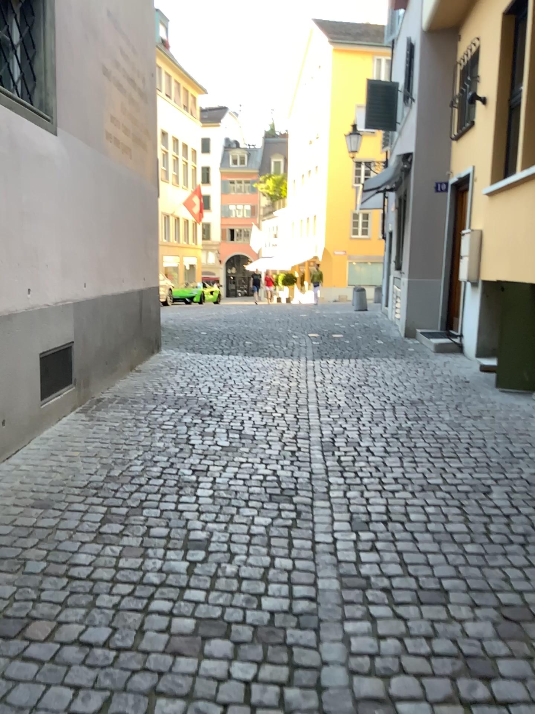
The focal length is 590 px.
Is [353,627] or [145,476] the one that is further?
[145,476]

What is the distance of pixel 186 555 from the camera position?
2.59 m

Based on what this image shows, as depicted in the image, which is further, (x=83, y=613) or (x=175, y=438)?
(x=175, y=438)

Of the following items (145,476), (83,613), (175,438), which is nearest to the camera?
(83,613)

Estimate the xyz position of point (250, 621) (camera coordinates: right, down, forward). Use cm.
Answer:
(-6, 98, 212)

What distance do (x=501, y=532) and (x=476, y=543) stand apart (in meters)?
0.19

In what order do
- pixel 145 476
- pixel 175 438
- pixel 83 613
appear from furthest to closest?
1. pixel 175 438
2. pixel 145 476
3. pixel 83 613

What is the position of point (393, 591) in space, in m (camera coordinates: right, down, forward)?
(0.50, 0.96, 2.35)

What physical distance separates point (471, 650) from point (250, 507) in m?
1.39

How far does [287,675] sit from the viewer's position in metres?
1.85

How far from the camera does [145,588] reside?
2.30 metres

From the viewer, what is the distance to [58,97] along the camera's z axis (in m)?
4.20

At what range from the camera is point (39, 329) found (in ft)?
13.1

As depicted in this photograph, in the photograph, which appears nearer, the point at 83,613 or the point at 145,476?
the point at 83,613

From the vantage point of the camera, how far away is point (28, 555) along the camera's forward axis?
2502 millimetres

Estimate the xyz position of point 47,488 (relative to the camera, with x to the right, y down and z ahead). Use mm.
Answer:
(-1199, 760, 3240)

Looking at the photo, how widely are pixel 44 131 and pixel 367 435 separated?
311cm

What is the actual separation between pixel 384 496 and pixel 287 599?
3.91ft

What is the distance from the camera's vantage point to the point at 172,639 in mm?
2000

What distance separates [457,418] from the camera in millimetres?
4891

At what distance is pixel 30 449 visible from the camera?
3.89 m

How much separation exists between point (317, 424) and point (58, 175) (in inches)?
106

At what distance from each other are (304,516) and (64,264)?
263 cm
